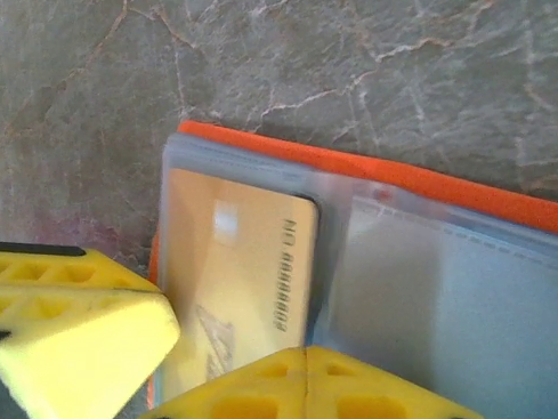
Q: How far away does the empty sleeve located at [488, 319] sit from the point where this was shot?
A: 0.077 m
Q: Estimate how far from the lens the spot at pixel [102, 288] is.
A: 0.120 m
Q: Relative to the camera, is the spot at pixel [100, 106] nearer than the spot at pixel [434, 122]? Answer yes or no.
A: no
Q: What is the distance between the empty sleeve located at [488, 319] and the spot at pixel [87, 396], measured point to point?
A: 0.091 m
